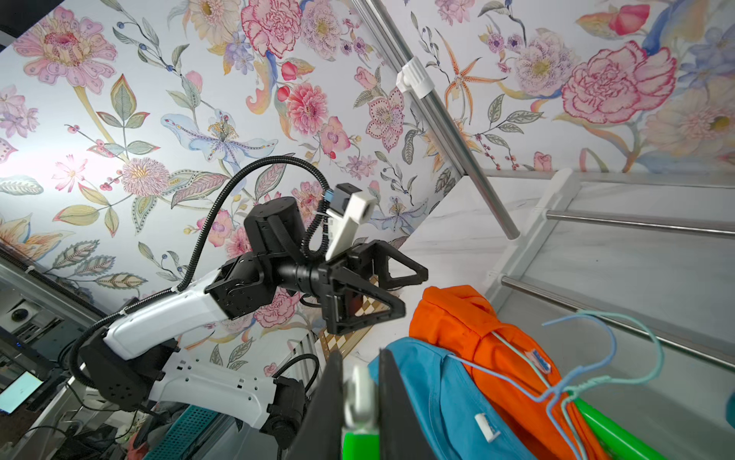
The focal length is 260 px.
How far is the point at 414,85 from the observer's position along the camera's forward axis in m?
0.380

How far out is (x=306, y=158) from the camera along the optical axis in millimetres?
758

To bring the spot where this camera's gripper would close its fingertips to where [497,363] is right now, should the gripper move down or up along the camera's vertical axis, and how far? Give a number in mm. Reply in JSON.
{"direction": "down", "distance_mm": 113}

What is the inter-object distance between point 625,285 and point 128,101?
40.04 inches

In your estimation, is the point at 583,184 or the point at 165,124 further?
the point at 165,124

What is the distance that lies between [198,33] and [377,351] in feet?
2.722

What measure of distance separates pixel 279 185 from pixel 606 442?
0.744 m

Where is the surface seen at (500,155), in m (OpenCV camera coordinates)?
(0.409, -0.176, 0.739)

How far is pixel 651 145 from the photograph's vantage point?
448 millimetres

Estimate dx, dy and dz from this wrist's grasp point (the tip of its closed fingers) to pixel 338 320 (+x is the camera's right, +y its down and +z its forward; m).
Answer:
(-0.022, 0.044, 0.168)

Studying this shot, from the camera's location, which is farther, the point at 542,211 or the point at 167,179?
the point at 167,179

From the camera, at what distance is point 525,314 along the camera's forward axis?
1.420 feet

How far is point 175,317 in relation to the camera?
33.9 centimetres

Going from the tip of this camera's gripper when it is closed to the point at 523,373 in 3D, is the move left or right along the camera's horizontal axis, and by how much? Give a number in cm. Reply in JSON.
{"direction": "right", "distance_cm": 18.6}

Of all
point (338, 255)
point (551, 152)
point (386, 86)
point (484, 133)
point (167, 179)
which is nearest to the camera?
point (338, 255)

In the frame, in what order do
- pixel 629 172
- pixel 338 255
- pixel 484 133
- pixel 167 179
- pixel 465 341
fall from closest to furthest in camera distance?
pixel 338 255
pixel 465 341
pixel 629 172
pixel 167 179
pixel 484 133

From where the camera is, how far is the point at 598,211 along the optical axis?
47.4cm

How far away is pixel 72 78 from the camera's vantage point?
562 millimetres

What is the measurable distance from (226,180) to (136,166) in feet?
0.658

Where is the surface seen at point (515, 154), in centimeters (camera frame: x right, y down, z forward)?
(42.5, -16.8, 69.5)

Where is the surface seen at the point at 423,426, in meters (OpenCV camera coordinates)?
(0.083, 0.245, 0.328)

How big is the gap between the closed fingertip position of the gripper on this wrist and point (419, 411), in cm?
32.1

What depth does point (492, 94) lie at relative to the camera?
62.4 centimetres

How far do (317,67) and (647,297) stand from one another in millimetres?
801

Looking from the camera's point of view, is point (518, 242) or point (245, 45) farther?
point (245, 45)

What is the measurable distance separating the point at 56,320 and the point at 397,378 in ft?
3.073

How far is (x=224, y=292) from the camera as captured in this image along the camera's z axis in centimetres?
32.1
